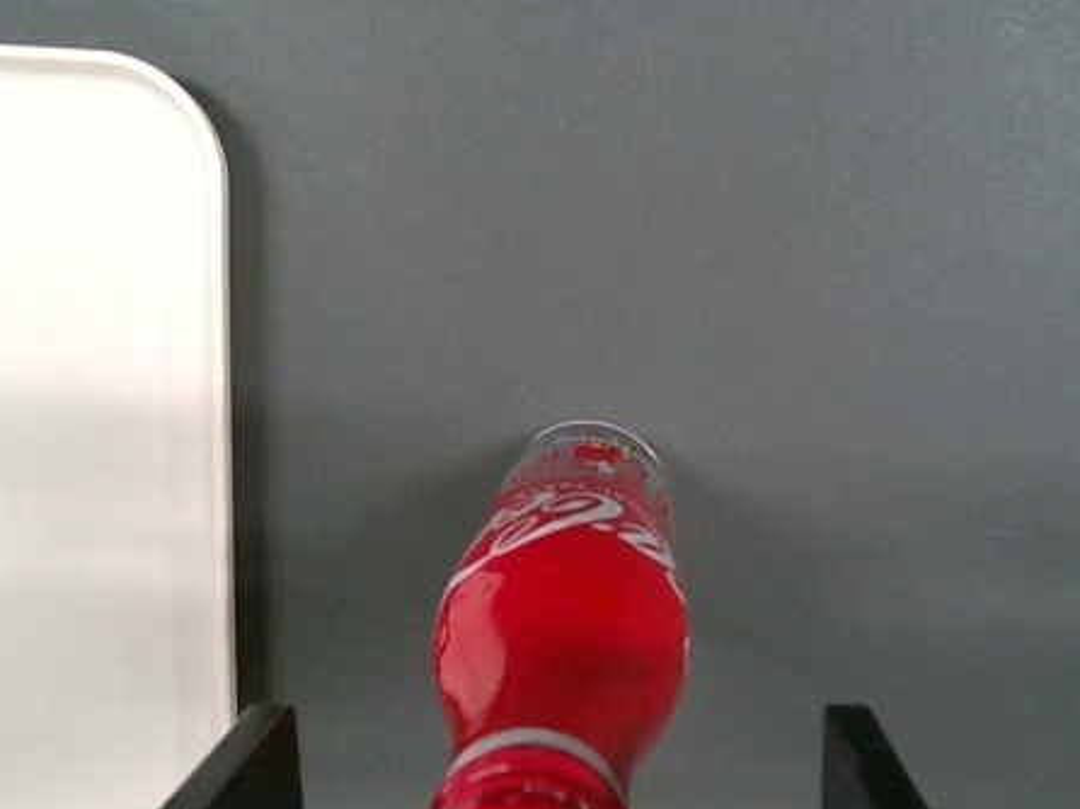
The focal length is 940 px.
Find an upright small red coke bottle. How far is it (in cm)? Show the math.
Position in the image: (555, 650)
Opposite edges: (438, 696), (669, 717)
Size in the image = √((669 − 438)² + (717 − 696)²) = 232 px
True size ≈ 4.1 cm
Distance from the camera = focal length × true size / size in the image = 940 × 4.1 / 232 = 16.6 cm
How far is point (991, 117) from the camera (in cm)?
27.4
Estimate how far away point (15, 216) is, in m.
0.273
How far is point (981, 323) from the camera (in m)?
0.284
